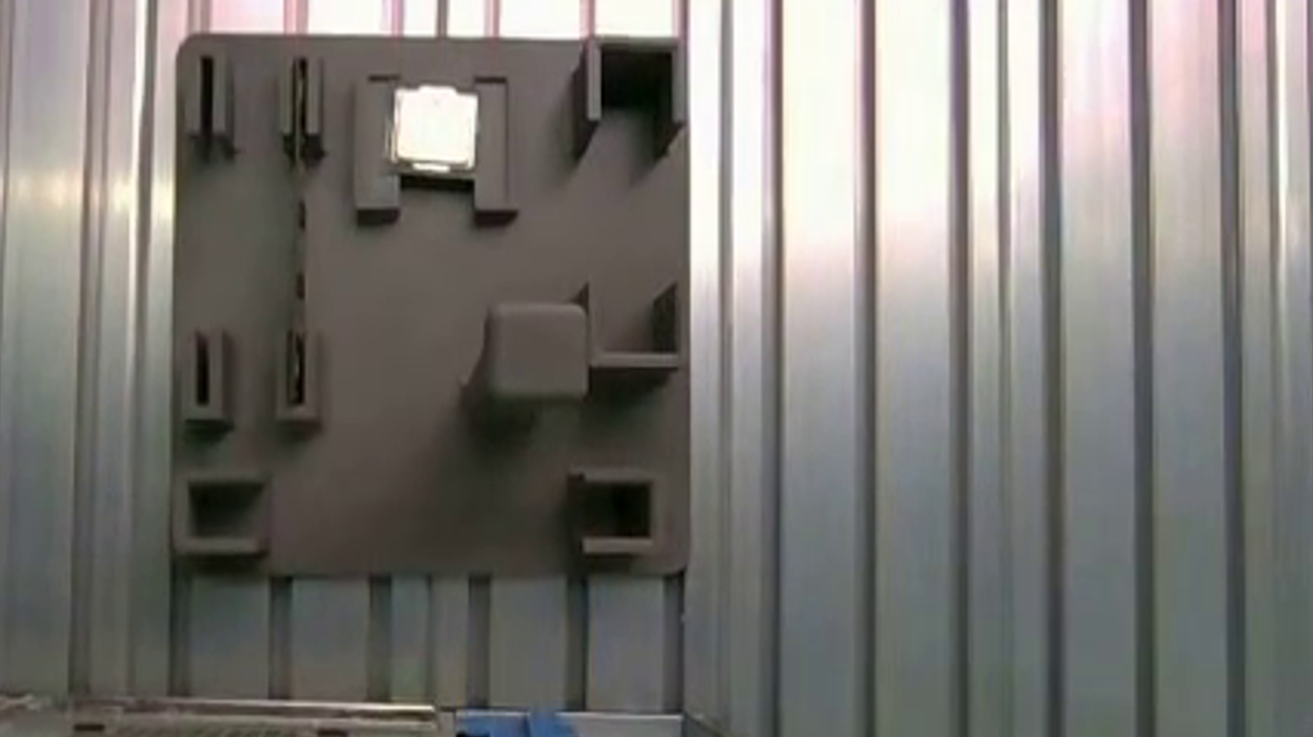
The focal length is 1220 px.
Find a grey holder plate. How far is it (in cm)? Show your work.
Location: (429, 312)
Opposite edges: (431, 41), (431, 572)
Apparent size = 572 − 41 = 531 px
Actual size ≈ 21.3 cm
Depth = focal length × actual size / apparent size = 1220 × 21.3 / 531 = 48.9 cm
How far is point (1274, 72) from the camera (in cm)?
51.9
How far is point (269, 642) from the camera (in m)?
0.486
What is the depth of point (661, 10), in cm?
50.7
